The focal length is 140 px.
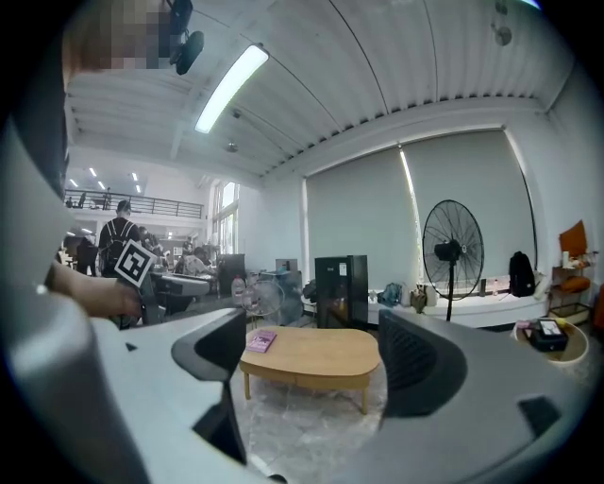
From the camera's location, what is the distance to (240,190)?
13.473 ft

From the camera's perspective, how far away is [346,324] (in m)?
1.114

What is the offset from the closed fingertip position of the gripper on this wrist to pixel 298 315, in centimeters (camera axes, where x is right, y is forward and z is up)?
(-14.8, 212.1, -122.2)

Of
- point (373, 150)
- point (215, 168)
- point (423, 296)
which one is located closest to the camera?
point (423, 296)

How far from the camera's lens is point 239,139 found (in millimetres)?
1900

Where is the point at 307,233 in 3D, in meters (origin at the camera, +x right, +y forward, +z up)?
(-0.013, 2.653, 0.122)

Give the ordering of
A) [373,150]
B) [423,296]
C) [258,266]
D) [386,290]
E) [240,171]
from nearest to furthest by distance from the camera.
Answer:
[423,296]
[386,290]
[373,150]
[240,171]
[258,266]

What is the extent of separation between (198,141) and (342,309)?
306.9 centimetres

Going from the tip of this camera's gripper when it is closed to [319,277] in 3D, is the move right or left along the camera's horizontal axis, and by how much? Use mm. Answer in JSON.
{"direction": "right", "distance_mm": 118}

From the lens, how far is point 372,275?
6.413 ft

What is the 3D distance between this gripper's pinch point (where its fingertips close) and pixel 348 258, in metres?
1.096

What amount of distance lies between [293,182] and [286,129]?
1012mm

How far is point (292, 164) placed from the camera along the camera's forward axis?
8.562 feet

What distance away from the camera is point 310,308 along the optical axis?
2.313m

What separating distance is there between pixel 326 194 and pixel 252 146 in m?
1.563

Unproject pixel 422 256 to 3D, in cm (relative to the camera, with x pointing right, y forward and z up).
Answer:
(148.9, 155.7, -22.3)

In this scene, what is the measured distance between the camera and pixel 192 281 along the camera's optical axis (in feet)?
0.722

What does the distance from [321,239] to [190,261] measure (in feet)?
8.253

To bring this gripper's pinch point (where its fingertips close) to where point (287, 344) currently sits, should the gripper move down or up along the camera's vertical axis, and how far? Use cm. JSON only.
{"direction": "down", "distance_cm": 70.8}

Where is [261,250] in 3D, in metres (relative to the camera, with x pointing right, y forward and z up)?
(-1.065, 3.195, -0.243)

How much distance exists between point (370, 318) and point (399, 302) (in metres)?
0.443

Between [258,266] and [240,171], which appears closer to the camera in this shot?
[240,171]

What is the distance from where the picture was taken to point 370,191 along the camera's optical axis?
2014 mm

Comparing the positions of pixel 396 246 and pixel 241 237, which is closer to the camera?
pixel 396 246

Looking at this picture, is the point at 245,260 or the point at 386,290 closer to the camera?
the point at 386,290

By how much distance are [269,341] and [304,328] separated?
34.0 cm

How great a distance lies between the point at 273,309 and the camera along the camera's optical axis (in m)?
2.014
